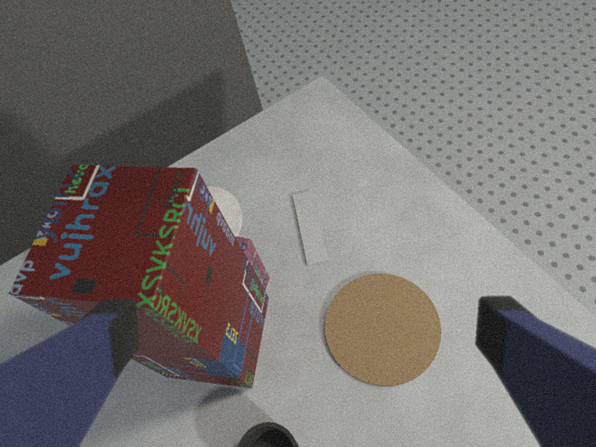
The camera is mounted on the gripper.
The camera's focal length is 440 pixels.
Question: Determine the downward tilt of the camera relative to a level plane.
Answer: 58°

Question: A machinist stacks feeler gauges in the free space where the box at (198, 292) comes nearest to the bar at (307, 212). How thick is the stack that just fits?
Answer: 4.9 cm

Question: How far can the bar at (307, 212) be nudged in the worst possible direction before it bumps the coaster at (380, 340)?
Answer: 3.1 cm

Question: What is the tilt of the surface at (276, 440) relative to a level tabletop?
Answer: 0°

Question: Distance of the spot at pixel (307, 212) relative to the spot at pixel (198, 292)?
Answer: 21.9 cm

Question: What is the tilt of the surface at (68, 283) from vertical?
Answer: 90°

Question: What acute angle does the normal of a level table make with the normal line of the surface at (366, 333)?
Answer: 0°

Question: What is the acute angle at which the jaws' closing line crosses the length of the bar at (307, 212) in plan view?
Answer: 80°

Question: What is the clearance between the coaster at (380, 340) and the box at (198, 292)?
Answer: 5.7 cm

